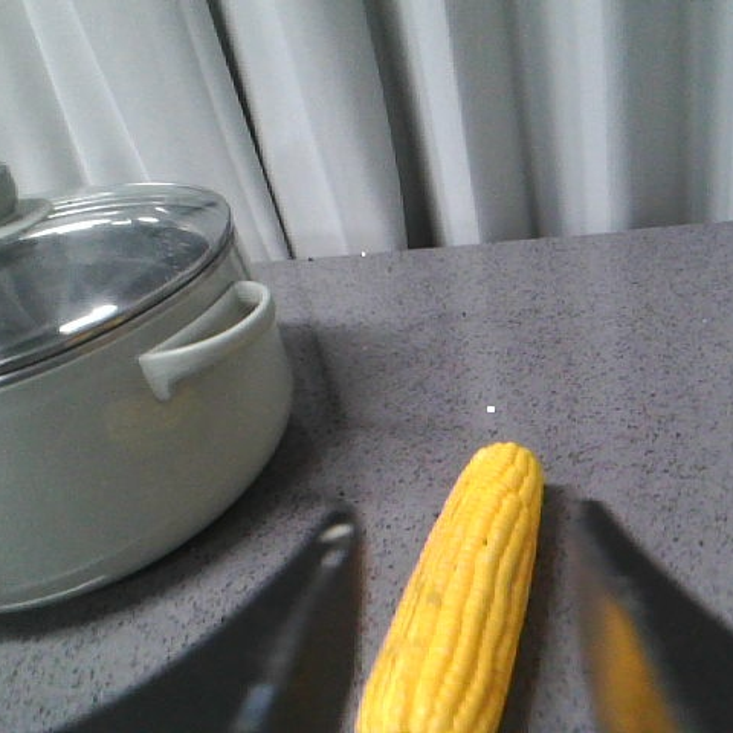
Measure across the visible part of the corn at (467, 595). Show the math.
Physical size ≈ 5.0 cm
Endpoints: (408, 580), (527, 612)
Apparent size = sqrt((527 - 408)^2 + (612 - 580)^2) = 123 px
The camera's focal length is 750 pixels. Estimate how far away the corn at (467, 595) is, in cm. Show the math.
Distance = focal length * physical size / apparent size = 750 * 5.0 / 123 = 30.5 cm
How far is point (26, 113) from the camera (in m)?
0.694
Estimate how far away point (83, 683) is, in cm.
33.8
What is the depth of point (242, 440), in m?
0.390
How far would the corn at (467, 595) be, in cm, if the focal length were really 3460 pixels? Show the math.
Distance = focal length * physical size / apparent size = 3460 * 5.0 / 123 = 140.7 cm
